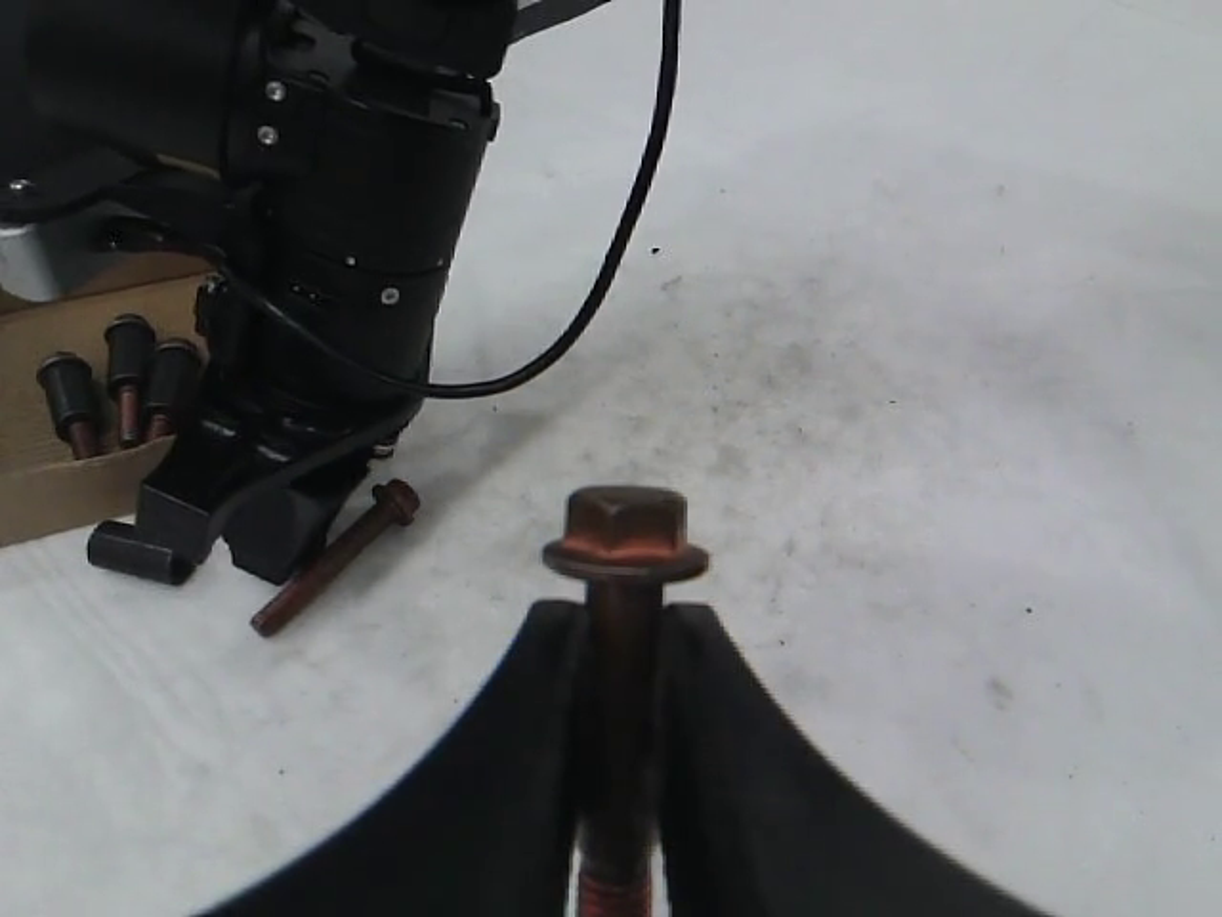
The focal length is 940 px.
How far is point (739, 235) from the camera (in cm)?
50.9
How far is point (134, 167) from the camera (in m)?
0.260
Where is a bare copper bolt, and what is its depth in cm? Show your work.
Position in the image: (396, 505)
Edges: (263, 635), (410, 488)
Apparent span = √((410 - 263)² + (635 - 488)²) = 208 px
Actual span ≈ 7.3 cm
Depth = focal length × actual span / apparent span = 940 × 7.3 / 208 = 33.0 cm
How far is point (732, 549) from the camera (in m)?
0.363
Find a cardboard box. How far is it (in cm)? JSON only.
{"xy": [52, 495], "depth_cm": 35.3}
